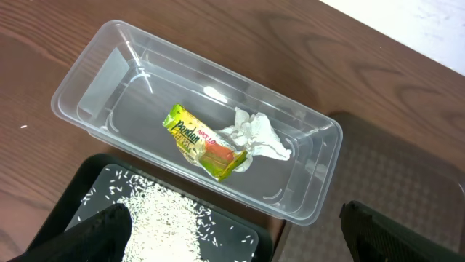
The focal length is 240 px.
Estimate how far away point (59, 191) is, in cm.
32.4
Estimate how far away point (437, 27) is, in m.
0.41
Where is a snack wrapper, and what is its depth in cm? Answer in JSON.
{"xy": [207, 151], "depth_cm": 33.5}
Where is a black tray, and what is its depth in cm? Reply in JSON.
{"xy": [70, 208], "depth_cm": 30.9}
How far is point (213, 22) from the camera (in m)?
0.43
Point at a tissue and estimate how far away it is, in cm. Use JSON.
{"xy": [252, 135], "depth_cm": 33.9}
